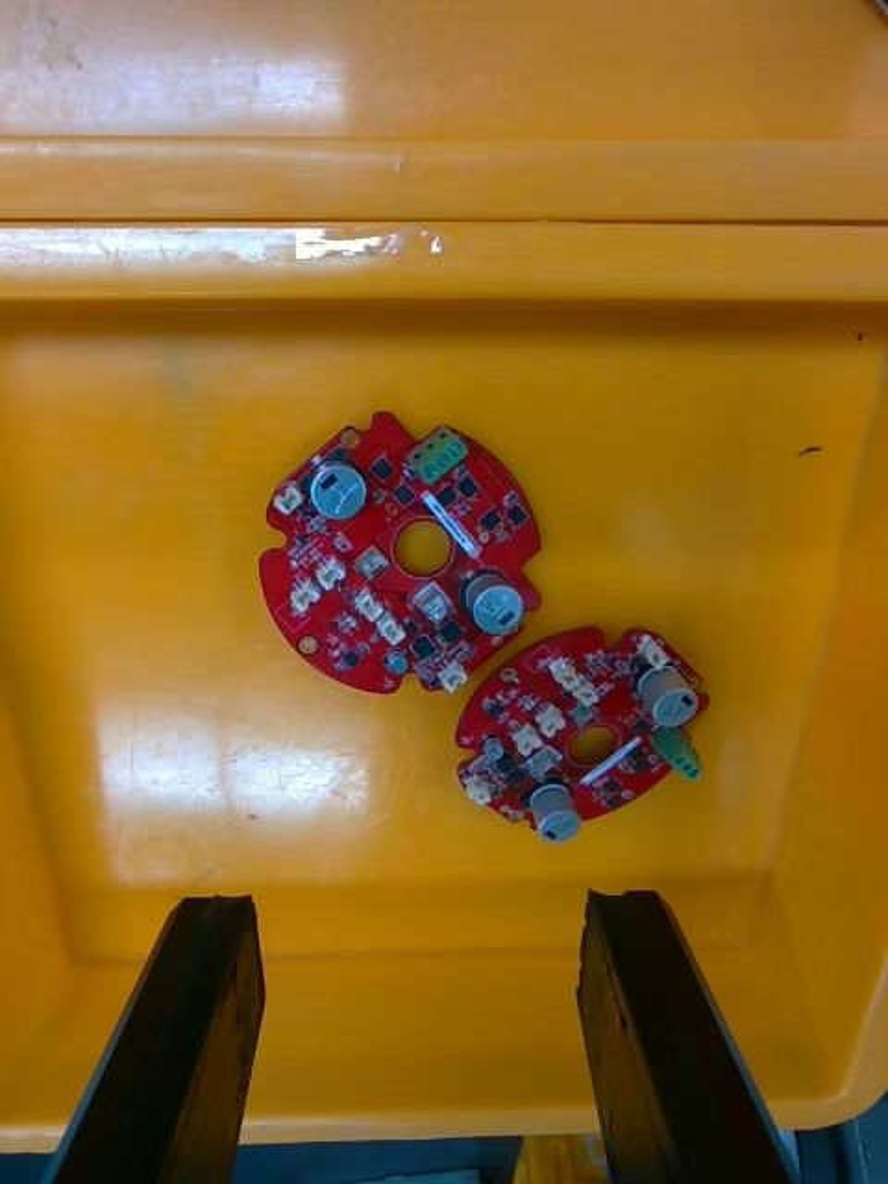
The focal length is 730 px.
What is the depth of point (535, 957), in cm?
31.7
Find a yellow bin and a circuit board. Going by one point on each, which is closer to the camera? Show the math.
Yellow bin: at (674, 289), depth ≈ 15.9 cm
Circuit board: at (341, 589), depth ≈ 23.7 cm
Comparison: 15.9 < 23.7
Answer: yellow bin
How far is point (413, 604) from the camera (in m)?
0.244
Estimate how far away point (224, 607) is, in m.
0.253
